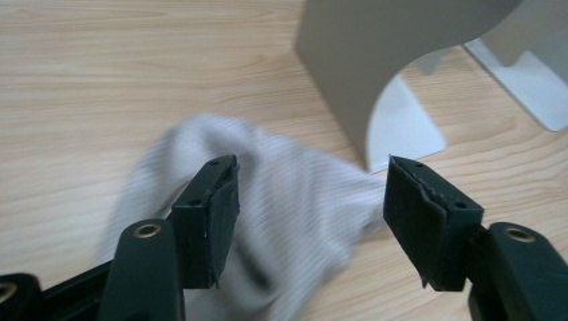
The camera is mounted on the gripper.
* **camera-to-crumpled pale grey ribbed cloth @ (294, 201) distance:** 19 centimetres
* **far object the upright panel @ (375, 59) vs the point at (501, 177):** the point at (501, 177)
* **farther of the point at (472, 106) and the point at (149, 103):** the point at (472, 106)
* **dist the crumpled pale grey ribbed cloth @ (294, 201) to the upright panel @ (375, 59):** 10 centimetres
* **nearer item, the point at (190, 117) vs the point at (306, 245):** the point at (306, 245)
